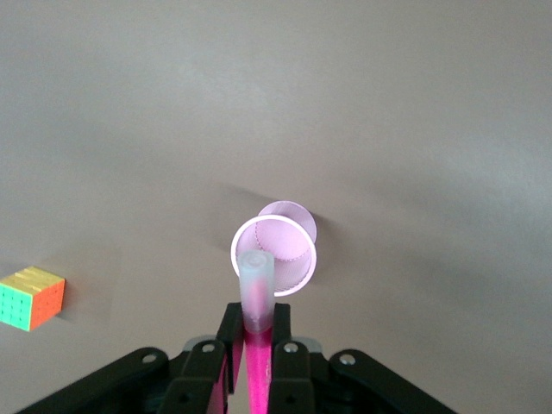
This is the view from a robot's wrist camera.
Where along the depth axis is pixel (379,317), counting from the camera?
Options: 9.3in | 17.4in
17.4in
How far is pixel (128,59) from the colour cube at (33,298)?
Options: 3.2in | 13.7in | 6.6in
13.7in
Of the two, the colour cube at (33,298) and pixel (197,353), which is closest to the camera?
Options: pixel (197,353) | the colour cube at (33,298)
pixel (197,353)
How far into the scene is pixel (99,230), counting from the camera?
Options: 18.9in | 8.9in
18.9in
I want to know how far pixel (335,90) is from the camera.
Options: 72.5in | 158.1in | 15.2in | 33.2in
15.2in
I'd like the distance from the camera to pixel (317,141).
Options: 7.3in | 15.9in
15.9in
